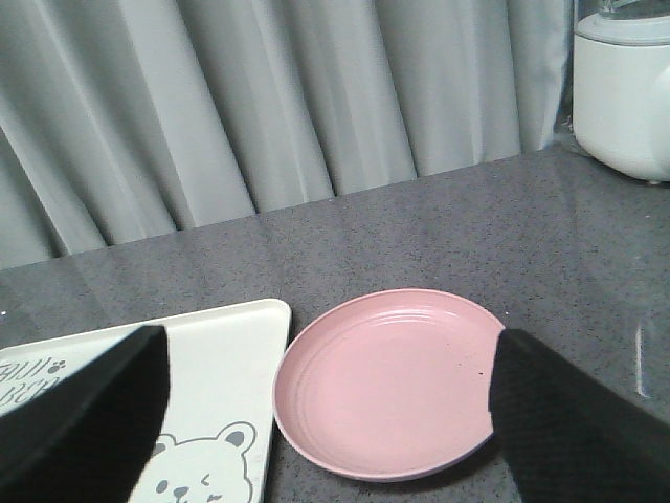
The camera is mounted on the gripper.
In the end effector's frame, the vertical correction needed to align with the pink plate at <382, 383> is 20.1 centimeters down.
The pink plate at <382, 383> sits 33.3 centimeters from the gripper's fingertips.
